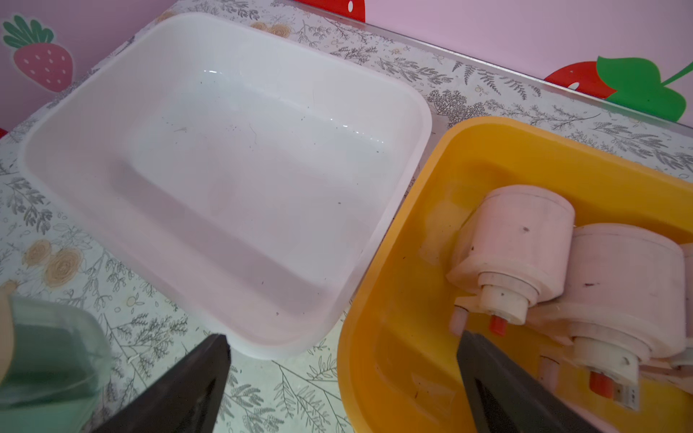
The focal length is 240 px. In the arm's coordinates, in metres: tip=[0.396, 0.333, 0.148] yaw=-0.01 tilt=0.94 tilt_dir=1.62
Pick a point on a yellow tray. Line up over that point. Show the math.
Yellow tray: pixel (400, 381)
Where the gripper would land: (350, 349)
Error right in the image: about 0.038 m
Error up in the image: about -0.022 m
Image right, in the arm's axes = (cos(yaw), sin(yaw)) = (cos(-0.01), sin(-0.01)) = (1.000, -0.010)
Image up, in the arm's axes = (-sin(yaw), cos(yaw)) = (0.010, 1.000)
Move = error right * image right + error up * image up = 0.038 * (1.000, -0.010) + (-0.022) * (0.010, 1.000) = (0.038, -0.022) m
Target = tip + move = (0.396, 0.333) + (0.038, -0.022) = (0.434, 0.311) m
Length of the move = sqrt(0.038^2 + (-0.022)^2) = 0.044 m
Already lined up (within 0.02 m)? 0.044 >= 0.02, so no
